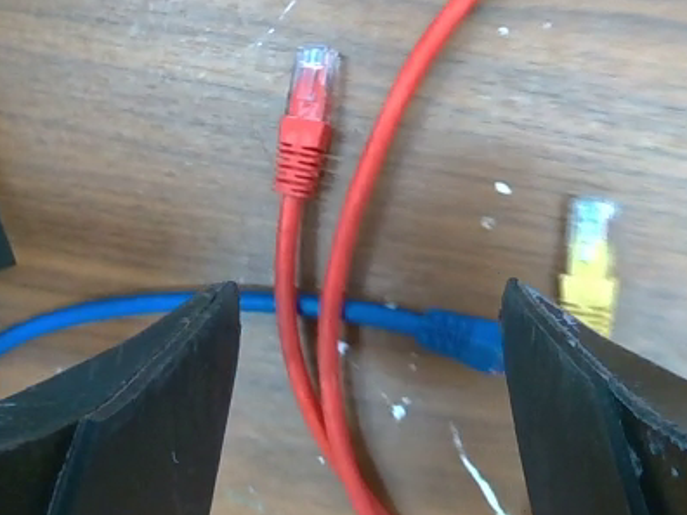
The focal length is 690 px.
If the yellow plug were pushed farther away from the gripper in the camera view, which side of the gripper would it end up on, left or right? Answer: right
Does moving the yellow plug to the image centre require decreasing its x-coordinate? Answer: yes
